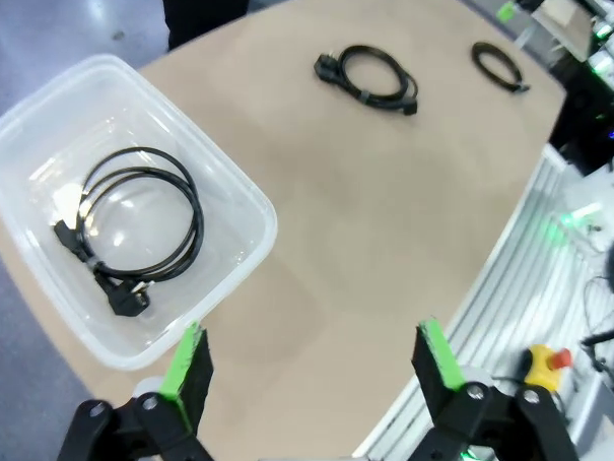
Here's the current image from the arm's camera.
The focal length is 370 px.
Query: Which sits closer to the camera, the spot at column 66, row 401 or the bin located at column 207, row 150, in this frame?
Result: the bin located at column 207, row 150
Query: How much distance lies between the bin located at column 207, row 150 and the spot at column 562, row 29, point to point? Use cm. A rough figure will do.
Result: It's about 162cm.
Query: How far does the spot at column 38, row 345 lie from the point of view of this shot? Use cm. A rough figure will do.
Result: 104cm.
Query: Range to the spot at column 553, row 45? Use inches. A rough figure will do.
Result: I'd say 103in.
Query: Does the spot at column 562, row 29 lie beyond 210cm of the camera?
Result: no
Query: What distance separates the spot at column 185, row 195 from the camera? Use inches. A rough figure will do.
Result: Close to 16in.
